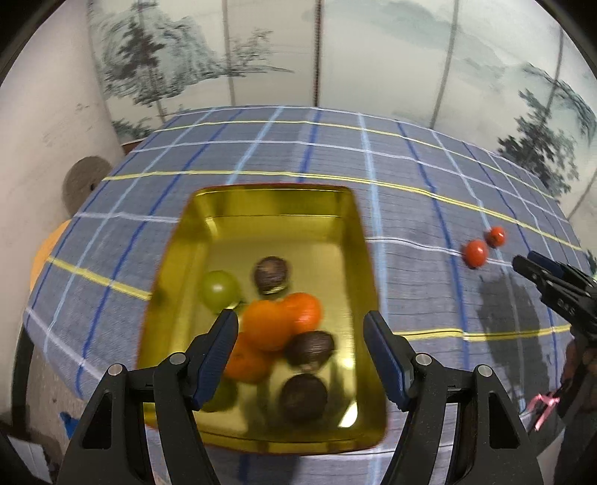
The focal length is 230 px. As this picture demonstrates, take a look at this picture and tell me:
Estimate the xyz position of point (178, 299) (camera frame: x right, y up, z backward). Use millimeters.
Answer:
(-118, -46, -198)

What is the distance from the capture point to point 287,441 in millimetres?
134

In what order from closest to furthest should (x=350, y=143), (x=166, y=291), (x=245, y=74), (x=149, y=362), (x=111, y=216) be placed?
1. (x=149, y=362)
2. (x=166, y=291)
3. (x=111, y=216)
4. (x=350, y=143)
5. (x=245, y=74)

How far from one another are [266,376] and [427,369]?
0.452 feet

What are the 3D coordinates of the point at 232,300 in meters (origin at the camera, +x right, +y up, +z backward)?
(-0.056, -0.041, -0.185)

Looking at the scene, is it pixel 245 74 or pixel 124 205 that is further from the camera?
pixel 245 74

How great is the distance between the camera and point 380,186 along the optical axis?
31.2cm

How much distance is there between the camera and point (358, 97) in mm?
724

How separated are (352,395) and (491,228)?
0.30m

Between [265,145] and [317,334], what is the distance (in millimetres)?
347

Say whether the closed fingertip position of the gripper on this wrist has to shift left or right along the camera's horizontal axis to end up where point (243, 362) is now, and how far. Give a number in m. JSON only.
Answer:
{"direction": "left", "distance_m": 0.039}

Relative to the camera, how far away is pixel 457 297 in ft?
0.67

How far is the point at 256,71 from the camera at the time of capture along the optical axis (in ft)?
2.55

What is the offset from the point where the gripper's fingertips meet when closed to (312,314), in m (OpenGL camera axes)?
(0.011, -0.013, -0.040)

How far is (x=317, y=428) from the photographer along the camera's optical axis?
5.52 inches

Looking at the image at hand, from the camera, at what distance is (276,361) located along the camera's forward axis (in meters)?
0.17

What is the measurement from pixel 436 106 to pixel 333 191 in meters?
0.85

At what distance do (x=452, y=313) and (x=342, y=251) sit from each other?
138 millimetres

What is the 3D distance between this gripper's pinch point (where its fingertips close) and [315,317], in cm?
4.5

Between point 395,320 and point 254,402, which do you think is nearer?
point 254,402

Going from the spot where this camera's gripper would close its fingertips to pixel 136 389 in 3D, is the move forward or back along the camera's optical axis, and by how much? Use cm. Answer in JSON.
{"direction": "back", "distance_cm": 7.4}

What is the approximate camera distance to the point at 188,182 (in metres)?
0.32

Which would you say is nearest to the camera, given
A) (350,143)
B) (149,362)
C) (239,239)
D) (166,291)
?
(149,362)

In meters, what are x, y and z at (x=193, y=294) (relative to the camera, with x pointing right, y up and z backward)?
(-0.104, -0.042, -0.208)

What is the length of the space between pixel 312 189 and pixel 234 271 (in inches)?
4.66

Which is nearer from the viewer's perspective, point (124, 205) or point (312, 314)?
point (312, 314)

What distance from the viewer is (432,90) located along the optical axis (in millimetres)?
611
